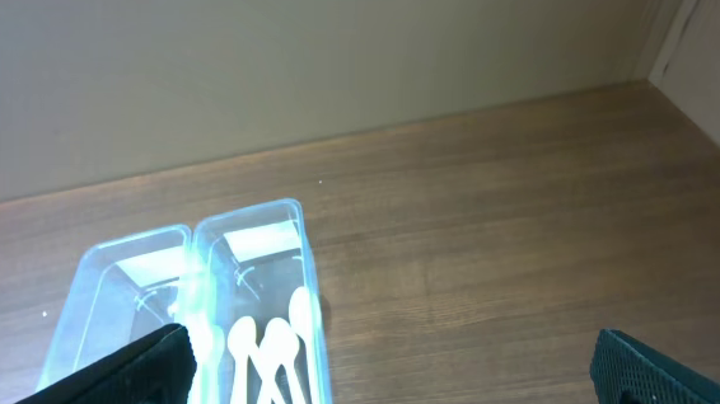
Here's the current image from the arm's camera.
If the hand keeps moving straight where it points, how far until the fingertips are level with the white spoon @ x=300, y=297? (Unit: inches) 13.5 in
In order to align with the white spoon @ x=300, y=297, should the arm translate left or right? left
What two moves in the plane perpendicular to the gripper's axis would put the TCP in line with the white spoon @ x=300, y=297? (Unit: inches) left 4.6 in; down 10.2 in
